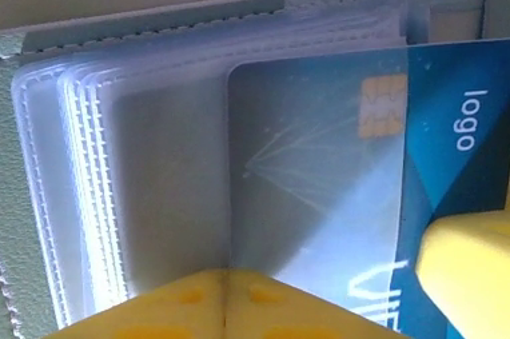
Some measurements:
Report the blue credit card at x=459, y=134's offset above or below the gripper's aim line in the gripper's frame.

2.1 centimeters up

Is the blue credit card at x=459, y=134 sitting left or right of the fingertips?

Right

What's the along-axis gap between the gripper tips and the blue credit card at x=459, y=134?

About 1.1 centimeters

